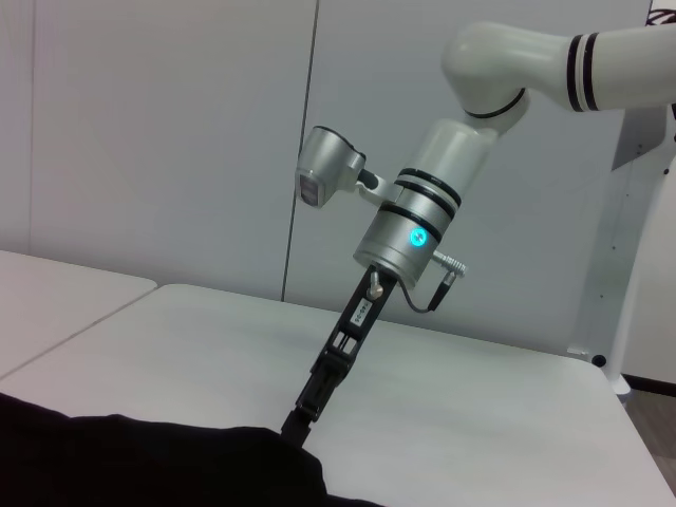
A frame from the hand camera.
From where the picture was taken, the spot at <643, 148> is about 76.7 in away.
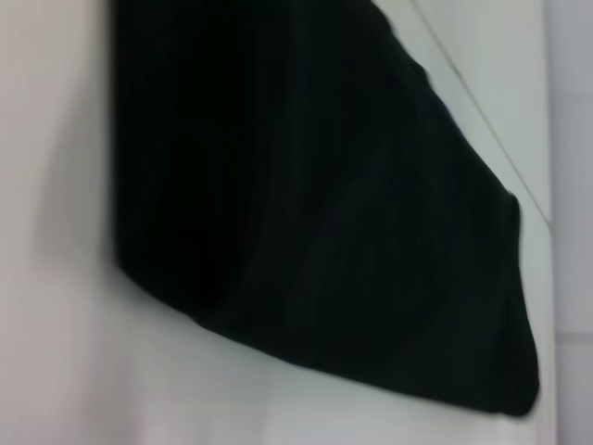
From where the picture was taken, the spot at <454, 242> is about 17.7 in away.
